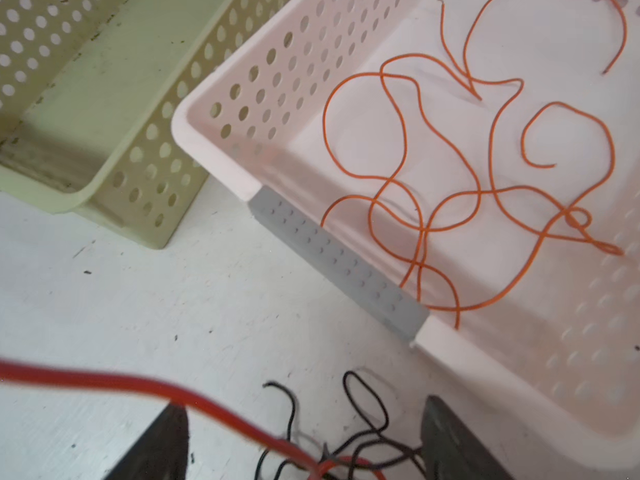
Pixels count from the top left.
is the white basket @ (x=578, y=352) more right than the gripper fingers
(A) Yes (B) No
A
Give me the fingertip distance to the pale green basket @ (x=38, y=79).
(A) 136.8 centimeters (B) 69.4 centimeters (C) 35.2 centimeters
C
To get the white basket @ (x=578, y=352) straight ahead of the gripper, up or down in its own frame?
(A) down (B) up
A
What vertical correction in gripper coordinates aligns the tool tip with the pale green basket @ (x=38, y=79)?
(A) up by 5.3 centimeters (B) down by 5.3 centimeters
A
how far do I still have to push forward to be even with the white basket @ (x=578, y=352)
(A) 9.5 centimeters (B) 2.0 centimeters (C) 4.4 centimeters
C
